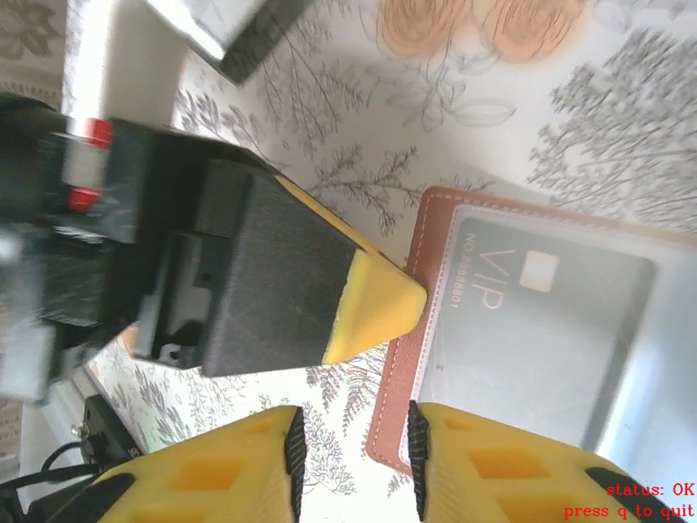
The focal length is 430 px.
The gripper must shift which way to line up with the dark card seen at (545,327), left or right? Right.
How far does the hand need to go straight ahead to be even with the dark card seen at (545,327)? About 3.5 centimetres.
